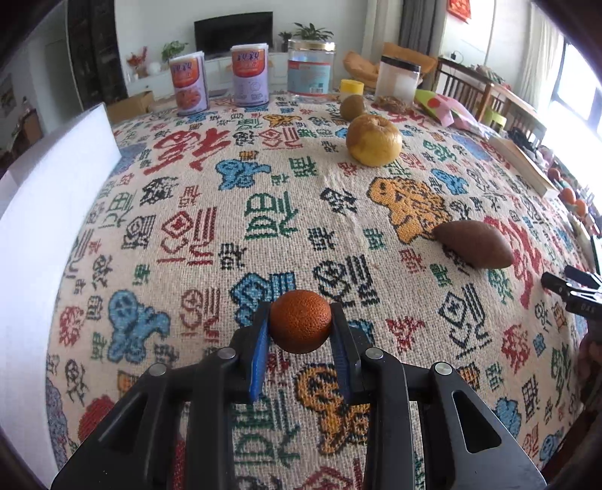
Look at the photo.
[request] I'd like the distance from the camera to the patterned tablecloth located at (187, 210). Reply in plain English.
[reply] From the lens, the patterned tablecloth located at (187, 210) is about 196 millimeters away.
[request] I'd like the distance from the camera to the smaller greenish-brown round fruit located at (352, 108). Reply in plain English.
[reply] From the lens, the smaller greenish-brown round fruit located at (352, 108) is about 301 millimeters away.
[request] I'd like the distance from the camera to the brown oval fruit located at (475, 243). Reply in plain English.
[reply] From the lens, the brown oval fruit located at (475, 243) is about 154 millimeters away.
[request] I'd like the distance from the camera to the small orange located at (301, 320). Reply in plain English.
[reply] From the lens, the small orange located at (301, 320) is about 97 millimeters away.
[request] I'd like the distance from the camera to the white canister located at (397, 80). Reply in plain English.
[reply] From the lens, the white canister located at (397, 80) is about 340 millimeters away.
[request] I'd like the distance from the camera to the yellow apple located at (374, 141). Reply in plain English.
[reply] From the lens, the yellow apple located at (374, 141) is about 210 millimeters away.
